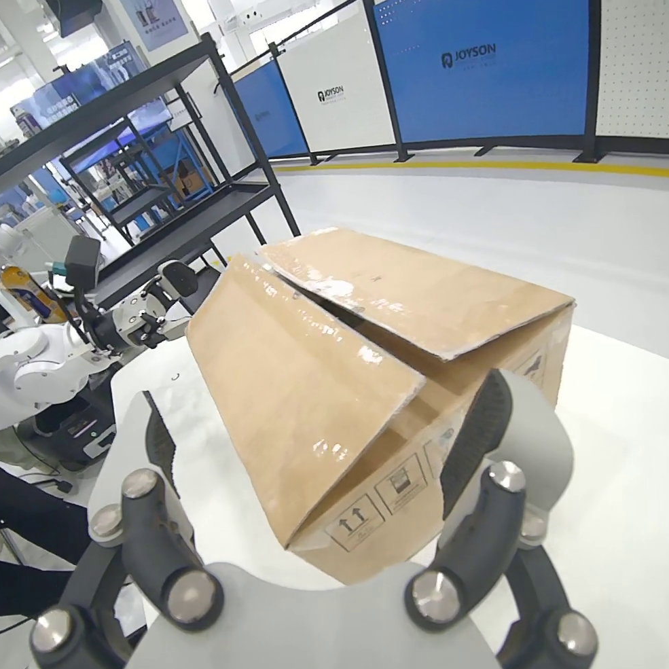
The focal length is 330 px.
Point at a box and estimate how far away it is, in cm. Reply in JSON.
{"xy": [344, 354], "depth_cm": 21.4}
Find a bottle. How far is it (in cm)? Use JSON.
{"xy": [15, 280], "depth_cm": 72.9}
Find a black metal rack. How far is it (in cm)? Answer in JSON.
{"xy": [184, 238], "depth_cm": 88.8}
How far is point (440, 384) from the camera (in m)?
0.21
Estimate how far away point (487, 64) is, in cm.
184.7
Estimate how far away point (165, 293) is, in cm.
48.2
